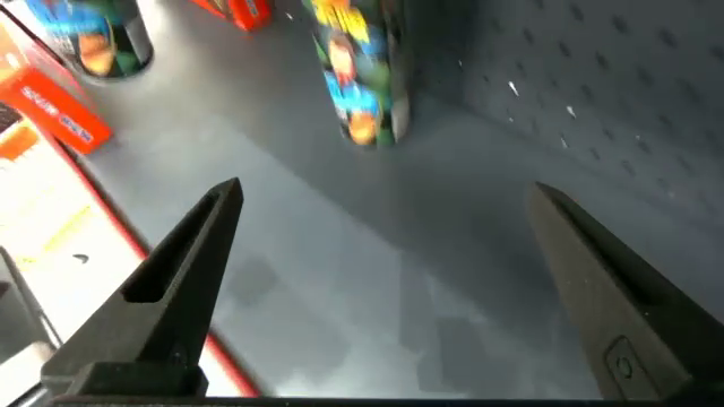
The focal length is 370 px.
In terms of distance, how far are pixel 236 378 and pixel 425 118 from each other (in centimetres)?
28.4

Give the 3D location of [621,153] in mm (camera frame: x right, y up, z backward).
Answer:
(200, 38, -282)

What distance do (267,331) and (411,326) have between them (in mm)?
111

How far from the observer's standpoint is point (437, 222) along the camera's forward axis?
0.312 metres

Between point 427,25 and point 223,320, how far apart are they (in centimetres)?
30.2

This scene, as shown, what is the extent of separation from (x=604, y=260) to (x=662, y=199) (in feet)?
0.872

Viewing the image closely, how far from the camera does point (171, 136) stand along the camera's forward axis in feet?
1.355

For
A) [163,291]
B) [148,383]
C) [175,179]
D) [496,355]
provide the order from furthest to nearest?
1. [175,179]
2. [496,355]
3. [163,291]
4. [148,383]

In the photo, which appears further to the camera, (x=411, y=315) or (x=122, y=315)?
(x=411, y=315)

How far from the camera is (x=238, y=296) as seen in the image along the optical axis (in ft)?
1.007

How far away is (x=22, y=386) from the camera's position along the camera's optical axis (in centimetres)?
39.2

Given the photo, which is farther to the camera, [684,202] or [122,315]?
[684,202]

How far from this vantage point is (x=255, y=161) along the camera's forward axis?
37.7 cm

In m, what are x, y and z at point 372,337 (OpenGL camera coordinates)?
(0.009, -0.100, -0.273)

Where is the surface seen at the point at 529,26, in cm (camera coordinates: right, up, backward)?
(11.8, 12.3, -25.6)

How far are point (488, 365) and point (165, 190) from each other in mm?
334

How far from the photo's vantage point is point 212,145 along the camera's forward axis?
1.302 feet

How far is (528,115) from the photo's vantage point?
1.048 feet

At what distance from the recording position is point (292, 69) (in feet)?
1.446

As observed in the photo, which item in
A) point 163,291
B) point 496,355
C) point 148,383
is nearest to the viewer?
point 148,383

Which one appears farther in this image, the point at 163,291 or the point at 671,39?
the point at 671,39

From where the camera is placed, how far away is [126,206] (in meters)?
0.371

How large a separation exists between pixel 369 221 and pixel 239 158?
157 mm
